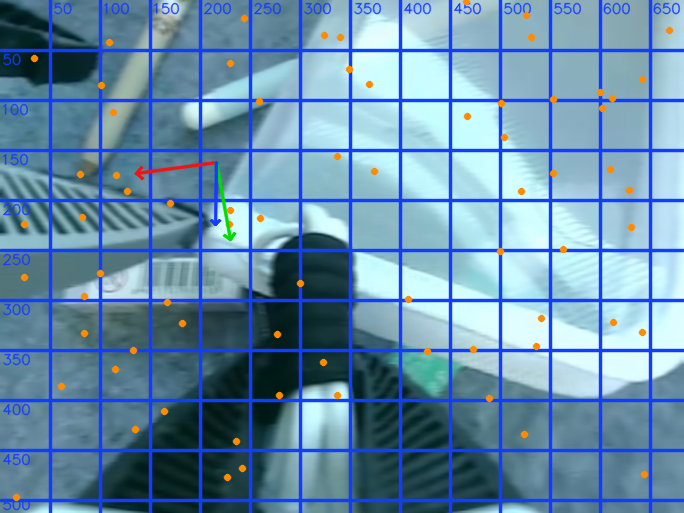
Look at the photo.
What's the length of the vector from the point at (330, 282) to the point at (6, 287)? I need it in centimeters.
roughly 6 cm
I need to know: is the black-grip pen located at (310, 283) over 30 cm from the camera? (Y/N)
N.
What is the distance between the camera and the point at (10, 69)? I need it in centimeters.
Roughly 13 cm from the viewpoint.
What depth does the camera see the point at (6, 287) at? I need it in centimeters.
The point at (6, 287) sits about 10 cm away.
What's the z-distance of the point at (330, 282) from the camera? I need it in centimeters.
Its depth is about 11 cm.
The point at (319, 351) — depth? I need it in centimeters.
Somewhere near 10 cm.
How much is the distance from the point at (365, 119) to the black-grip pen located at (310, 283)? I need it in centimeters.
The distance is about 11 cm.
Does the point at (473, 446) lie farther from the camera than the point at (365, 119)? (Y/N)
N.
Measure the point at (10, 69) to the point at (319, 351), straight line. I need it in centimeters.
Close to 10 cm.
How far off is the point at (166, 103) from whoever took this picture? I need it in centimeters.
Roughly 23 cm.
